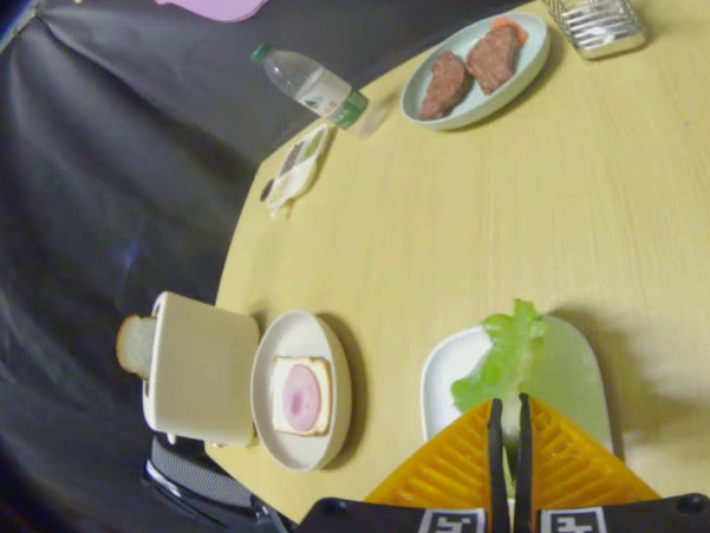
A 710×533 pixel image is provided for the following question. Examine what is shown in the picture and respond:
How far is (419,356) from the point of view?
32.3 cm

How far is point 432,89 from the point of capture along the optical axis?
44.8 cm

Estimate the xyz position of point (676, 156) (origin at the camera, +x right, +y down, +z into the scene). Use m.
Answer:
(0.222, -0.095, 0.197)

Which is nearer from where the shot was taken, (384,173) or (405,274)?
(405,274)

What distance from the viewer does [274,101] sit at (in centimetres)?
88.4

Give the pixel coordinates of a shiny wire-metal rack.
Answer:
(593, 11)

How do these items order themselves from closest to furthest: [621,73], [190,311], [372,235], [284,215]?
[621,73] → [372,235] → [190,311] → [284,215]

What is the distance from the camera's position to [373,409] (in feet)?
1.147

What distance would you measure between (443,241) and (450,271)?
0.038 meters

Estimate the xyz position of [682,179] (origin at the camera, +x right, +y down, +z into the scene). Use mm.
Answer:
(217, -72, 189)

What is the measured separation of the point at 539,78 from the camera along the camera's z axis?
1.122 ft

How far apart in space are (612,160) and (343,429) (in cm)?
36.9

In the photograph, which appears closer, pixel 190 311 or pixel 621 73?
pixel 621 73

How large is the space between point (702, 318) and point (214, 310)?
0.583 meters

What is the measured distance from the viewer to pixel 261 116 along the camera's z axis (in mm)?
933

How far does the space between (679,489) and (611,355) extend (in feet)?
0.365

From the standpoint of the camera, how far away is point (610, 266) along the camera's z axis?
8.43 inches

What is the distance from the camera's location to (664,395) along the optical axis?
6.15 inches
